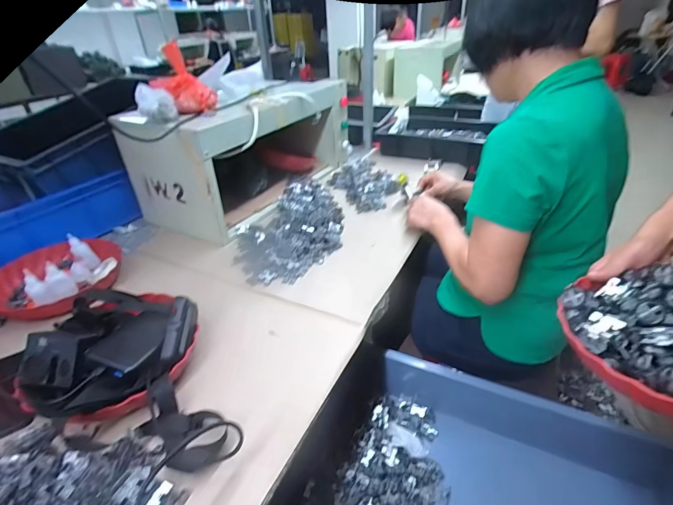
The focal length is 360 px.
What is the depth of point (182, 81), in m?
0.787
